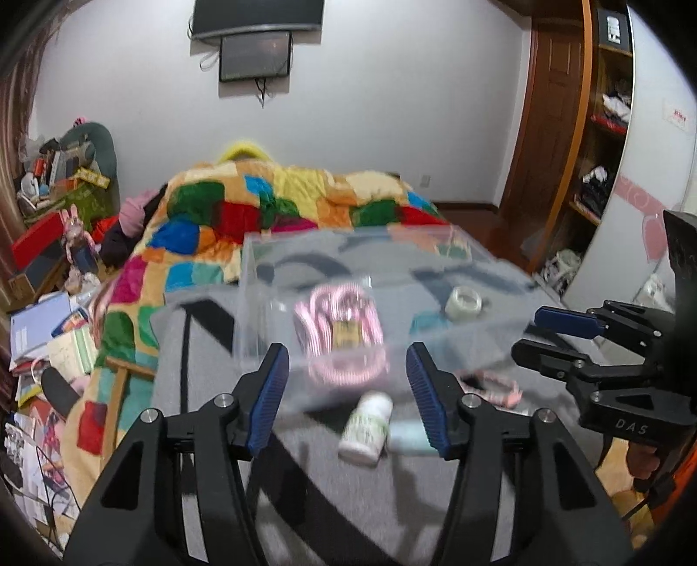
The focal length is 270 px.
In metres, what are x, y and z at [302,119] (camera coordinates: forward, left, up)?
(1.406, 0.282, 0.991)

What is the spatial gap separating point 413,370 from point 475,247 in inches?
9.31

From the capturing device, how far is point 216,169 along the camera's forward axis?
68.7 centimetres

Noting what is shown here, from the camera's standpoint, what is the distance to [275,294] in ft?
0.996

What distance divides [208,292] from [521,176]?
8.079ft

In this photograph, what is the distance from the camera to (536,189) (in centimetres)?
171.8

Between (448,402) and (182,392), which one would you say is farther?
(182,392)

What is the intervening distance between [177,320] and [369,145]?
1.731m

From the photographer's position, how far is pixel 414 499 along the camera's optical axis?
135 millimetres

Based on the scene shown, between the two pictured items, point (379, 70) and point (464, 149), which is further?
point (464, 149)

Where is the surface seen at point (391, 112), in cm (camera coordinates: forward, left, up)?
(151.9, -28.9, 113.5)

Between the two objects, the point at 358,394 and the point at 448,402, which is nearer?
the point at 448,402

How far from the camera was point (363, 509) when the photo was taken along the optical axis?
13.0 cm

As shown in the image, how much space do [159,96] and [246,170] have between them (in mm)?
1114

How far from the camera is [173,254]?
0.506 m

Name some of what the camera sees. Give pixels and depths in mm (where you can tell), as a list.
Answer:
- clear plastic bin (261,278)
- white pill bottle (366,426): 159 mm
- patchwork quilt (261,209): 692 mm
- clear tape roll (463,300)
- pink coiled cord (343,322)
- pink braided bracelet (492,385)

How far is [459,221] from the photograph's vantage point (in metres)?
2.017

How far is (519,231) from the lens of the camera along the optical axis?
1.995m
